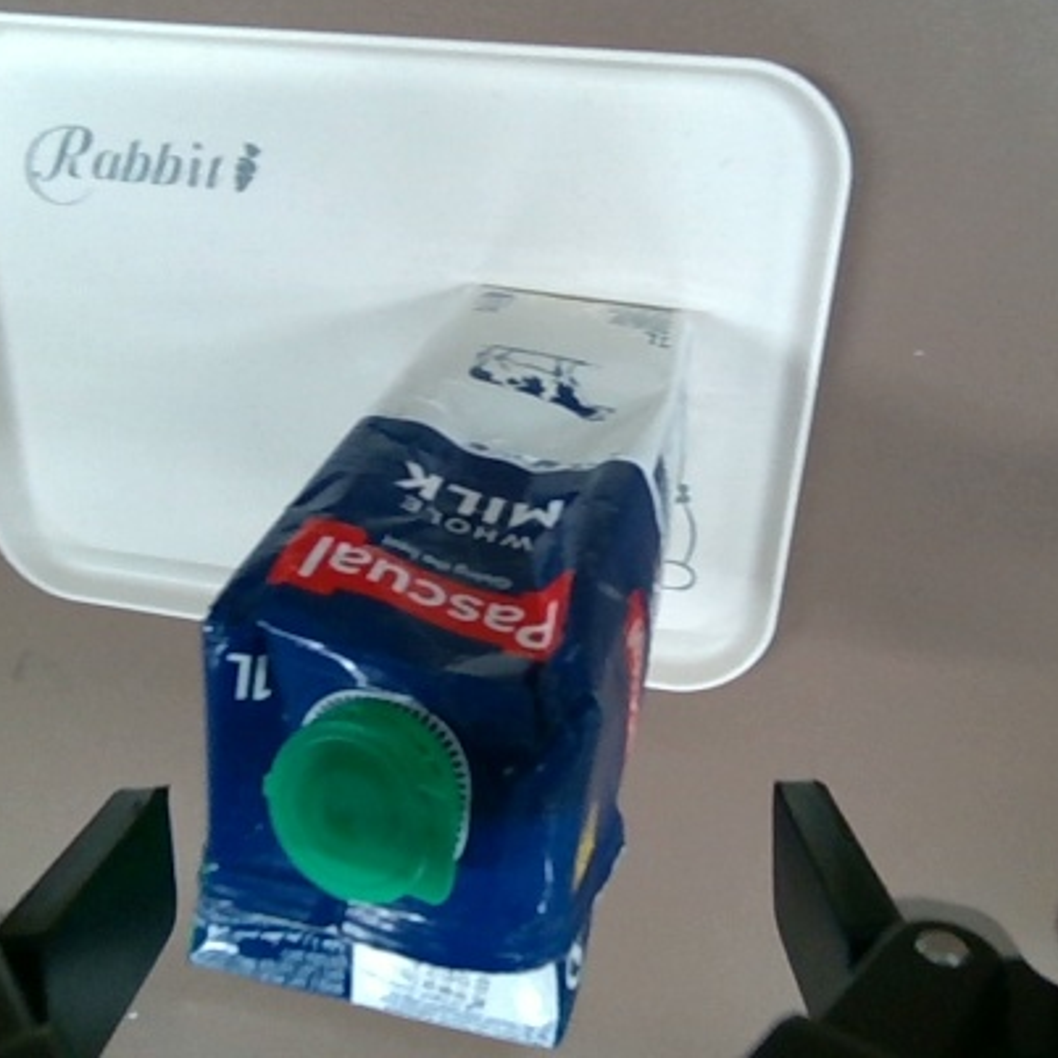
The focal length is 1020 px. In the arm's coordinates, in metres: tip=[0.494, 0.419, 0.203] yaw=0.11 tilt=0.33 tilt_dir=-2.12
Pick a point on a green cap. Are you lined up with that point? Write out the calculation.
Green cap: pixel (367, 793)
Where the gripper would land: (473, 801)
Offset right in the picture ~ -0.017 m
Offset up in the picture ~ 0.003 m
Picture right, in the arm's axes = (cos(yaw), sin(yaw)) = (cos(0.11), sin(0.11)) = (0.994, 0.110)
Picture up, in the arm's axes = (-sin(yaw), cos(yaw)) = (-0.110, 0.994)
Move = offset right * picture right + offset up * picture up = -0.017 * (0.994, 0.110) + 0.003 * (-0.110, 0.994) = (-0.017, 0.001) m
Target = tip + move = (0.494, 0.419) + (-0.017, 0.001) = (0.477, 0.420) m
Length of the move = sqrt((-0.017)**2 + 0.001**2) = 0.017 m
Lined up (within 0.02 m)? 0.017 < 0.02, so yes
